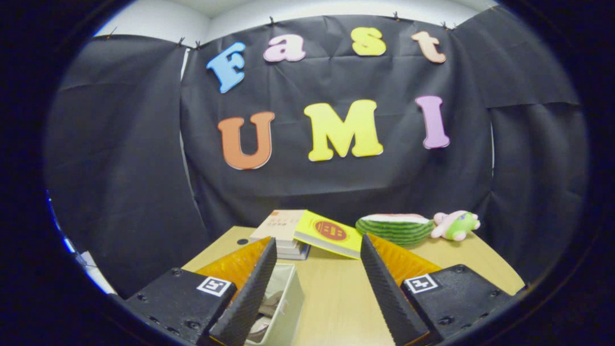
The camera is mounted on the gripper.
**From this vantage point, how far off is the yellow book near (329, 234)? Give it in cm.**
63.0 cm

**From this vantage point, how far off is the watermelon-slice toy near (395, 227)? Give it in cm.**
57.1 cm

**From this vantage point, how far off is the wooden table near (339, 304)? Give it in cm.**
37.2 cm

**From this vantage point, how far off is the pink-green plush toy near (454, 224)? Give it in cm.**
51.4 cm

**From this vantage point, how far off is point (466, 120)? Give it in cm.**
70.8 cm

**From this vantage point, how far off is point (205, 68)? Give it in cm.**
92.6 cm

